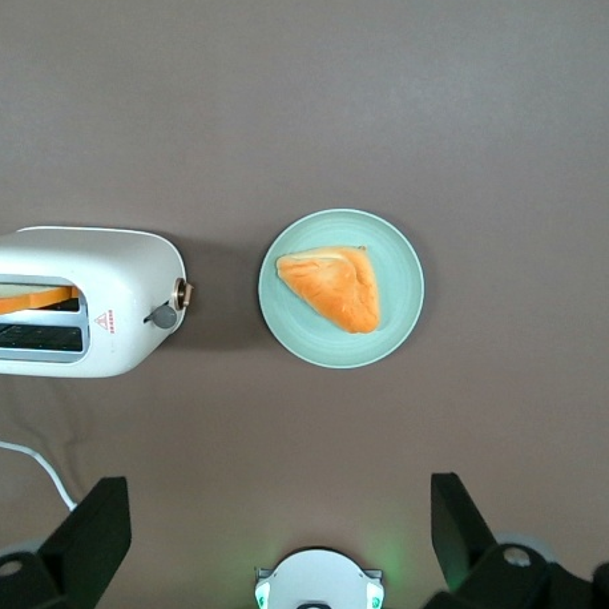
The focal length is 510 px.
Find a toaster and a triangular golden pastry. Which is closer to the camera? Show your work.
Toaster: at (120, 279), depth: about 49.0 cm
Triangular golden pastry: at (333, 279), depth: about 59.2 cm
Compare the depths: 49.0 < 59.2
Answer: toaster
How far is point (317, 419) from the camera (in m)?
0.691
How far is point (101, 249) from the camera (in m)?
0.524
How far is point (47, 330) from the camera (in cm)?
53.3
